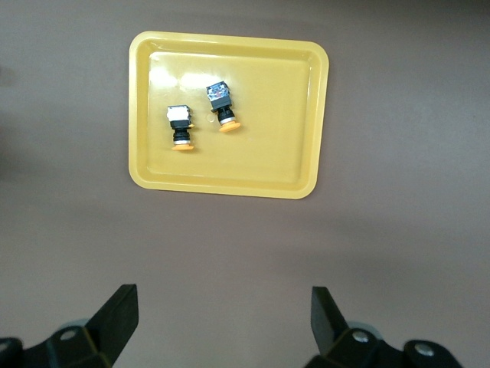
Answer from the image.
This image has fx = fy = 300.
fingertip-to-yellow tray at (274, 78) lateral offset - 0.063 m right
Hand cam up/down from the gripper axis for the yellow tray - up
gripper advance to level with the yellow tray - 0.382 m
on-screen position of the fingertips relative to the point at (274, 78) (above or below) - below
